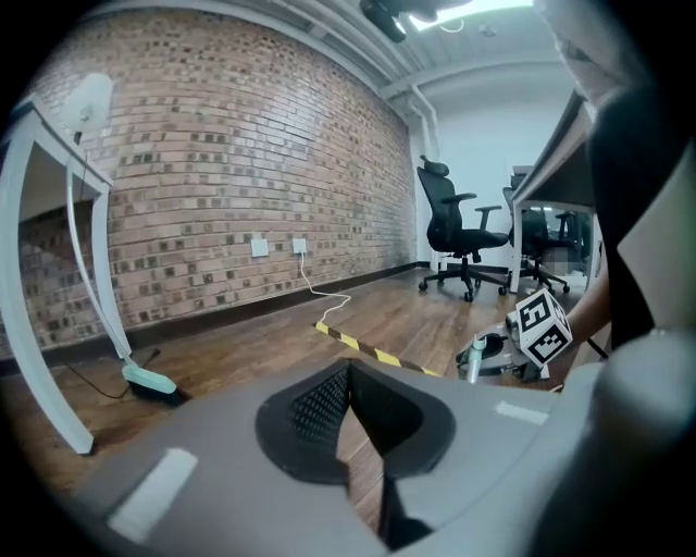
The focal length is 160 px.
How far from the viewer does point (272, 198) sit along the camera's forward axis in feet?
2.79

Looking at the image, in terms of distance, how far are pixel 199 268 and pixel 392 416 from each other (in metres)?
0.93

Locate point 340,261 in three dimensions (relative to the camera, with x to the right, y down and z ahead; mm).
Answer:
(-58, -126, 1295)

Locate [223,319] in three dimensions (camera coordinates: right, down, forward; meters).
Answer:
(-0.644, 0.216, 0.717)

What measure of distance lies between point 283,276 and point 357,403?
0.96 m

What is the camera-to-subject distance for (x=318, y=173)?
1046mm

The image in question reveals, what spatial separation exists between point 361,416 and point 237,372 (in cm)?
54.7

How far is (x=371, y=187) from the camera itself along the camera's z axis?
1488mm

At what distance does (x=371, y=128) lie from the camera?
1409 millimetres

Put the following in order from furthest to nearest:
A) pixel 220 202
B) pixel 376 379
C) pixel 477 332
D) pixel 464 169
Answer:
1. pixel 464 169
2. pixel 220 202
3. pixel 477 332
4. pixel 376 379

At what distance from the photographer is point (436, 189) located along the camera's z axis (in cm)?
120.4

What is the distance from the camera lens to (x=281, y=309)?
0.96 m

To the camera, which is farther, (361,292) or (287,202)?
(361,292)

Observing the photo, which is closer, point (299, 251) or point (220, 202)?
point (220, 202)

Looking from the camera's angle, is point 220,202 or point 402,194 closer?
point 220,202

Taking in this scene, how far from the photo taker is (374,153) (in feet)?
4.88

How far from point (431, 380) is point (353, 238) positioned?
1.37m

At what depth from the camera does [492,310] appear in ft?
2.46

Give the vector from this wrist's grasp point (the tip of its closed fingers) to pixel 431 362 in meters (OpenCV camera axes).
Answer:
(0.255, 0.217, 0.344)

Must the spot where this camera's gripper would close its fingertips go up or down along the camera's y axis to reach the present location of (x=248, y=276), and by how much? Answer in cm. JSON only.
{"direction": "up", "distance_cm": 5.7}

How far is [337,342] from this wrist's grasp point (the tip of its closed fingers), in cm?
54.9

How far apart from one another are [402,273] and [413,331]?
1.41 m

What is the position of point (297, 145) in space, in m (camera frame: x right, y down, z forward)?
(-0.339, -0.886, 0.897)

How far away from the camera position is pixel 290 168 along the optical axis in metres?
0.90

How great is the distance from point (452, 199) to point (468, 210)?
1353 mm

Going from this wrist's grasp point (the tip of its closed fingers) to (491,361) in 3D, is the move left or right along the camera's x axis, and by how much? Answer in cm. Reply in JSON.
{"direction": "right", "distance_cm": 23.0}

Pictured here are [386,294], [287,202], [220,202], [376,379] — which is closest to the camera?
[376,379]
